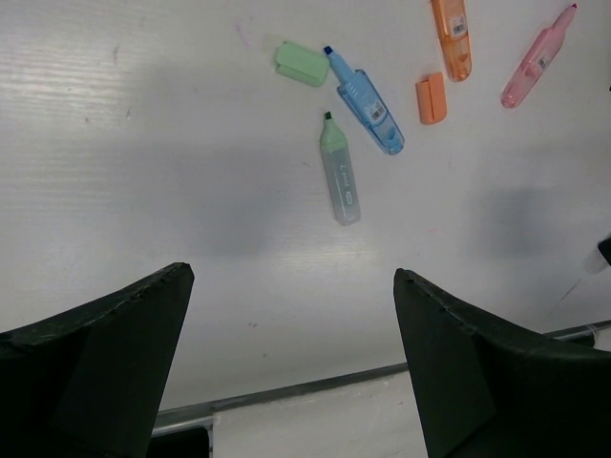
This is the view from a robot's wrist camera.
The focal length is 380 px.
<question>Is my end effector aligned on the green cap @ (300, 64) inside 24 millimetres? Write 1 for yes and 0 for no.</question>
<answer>1</answer>
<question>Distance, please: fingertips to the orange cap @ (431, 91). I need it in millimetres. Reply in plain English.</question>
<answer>Approximately 262 millimetres.</answer>
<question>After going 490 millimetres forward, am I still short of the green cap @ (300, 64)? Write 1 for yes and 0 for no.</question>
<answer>0</answer>
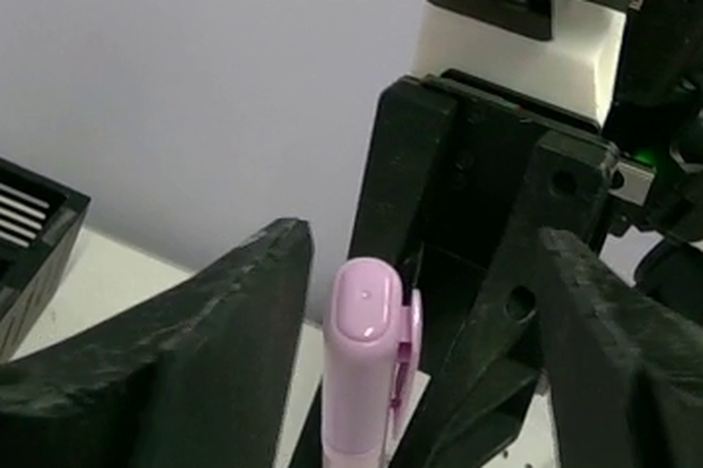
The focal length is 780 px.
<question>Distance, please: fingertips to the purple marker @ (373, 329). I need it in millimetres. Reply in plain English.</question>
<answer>Approximately 19 millimetres.</answer>
